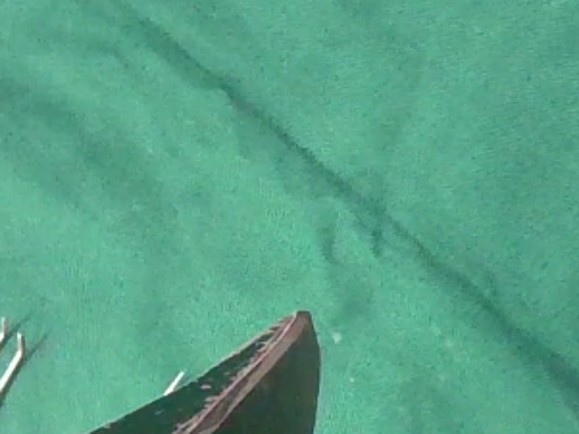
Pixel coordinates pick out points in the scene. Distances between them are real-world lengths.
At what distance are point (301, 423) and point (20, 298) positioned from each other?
162mm

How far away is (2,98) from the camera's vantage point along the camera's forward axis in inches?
11.09

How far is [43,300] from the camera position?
27.3 cm

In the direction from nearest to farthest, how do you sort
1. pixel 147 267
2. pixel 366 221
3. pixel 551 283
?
pixel 551 283 → pixel 366 221 → pixel 147 267

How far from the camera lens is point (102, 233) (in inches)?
10.36

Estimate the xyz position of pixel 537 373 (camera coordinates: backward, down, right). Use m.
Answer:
(-0.200, 0.039, 0.062)

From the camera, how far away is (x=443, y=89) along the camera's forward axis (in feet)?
0.70

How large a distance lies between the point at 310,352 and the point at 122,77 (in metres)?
0.14

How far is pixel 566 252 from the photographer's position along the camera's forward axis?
197 millimetres

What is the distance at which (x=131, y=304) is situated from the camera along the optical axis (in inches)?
10.15

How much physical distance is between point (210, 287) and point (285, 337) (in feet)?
0.38

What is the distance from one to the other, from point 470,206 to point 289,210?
0.169 feet

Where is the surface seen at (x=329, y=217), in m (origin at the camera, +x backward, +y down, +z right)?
(-0.228, 0.000, 0.012)

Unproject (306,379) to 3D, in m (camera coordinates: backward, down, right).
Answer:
(-0.141, 0.027, 0.003)

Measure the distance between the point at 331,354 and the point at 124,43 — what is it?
0.363 feet

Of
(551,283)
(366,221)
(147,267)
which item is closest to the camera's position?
(551,283)

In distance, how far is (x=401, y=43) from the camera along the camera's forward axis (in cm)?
21.9

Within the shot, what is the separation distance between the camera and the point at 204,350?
246 millimetres

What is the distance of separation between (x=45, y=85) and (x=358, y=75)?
0.336 feet

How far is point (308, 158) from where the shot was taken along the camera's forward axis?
23.1cm

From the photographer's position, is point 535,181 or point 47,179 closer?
point 535,181

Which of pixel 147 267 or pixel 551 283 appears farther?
pixel 147 267

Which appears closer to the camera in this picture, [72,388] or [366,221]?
[366,221]
